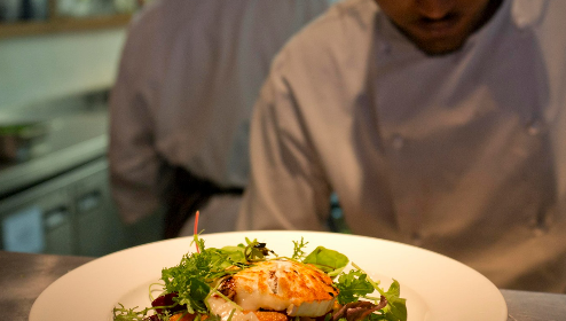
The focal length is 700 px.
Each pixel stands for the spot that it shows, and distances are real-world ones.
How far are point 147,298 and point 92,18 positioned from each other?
348 cm

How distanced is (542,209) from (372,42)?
509mm

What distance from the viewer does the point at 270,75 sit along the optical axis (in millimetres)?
1656

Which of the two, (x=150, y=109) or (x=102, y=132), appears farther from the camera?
(x=102, y=132)

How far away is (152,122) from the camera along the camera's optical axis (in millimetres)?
2707

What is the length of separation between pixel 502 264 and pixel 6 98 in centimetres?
302

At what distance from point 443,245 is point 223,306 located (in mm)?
987

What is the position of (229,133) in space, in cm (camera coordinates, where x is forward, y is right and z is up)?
(254, -19, 10)

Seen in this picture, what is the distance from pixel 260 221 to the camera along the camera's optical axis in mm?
1595

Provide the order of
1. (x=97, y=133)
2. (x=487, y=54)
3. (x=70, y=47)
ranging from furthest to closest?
(x=70, y=47) → (x=97, y=133) → (x=487, y=54)

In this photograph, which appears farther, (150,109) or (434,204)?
(150,109)

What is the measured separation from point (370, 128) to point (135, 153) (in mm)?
1446

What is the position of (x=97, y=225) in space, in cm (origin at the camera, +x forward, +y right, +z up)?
(343, -91, -32)

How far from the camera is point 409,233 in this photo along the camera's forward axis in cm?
155

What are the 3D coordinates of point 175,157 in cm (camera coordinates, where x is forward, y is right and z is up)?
(268, -41, 1)

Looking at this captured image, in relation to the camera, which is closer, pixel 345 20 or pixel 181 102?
pixel 345 20

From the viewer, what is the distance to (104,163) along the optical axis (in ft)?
11.2

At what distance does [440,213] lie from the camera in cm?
151

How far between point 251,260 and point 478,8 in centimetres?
80

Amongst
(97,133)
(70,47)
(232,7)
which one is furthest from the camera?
(70,47)

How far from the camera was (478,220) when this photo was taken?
4.88ft

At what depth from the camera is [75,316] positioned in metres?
0.63

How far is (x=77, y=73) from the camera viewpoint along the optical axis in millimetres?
4403
